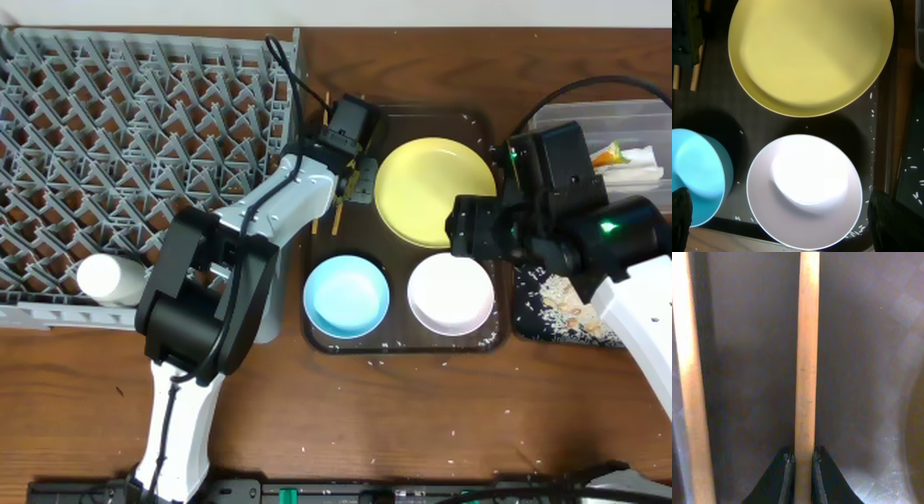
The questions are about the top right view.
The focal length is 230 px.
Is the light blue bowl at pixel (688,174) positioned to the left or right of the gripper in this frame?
Left

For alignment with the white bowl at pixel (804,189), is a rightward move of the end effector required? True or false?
True

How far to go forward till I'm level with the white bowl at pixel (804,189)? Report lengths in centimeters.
14 centimeters

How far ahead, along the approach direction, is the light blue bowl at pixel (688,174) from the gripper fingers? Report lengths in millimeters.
189 millimeters

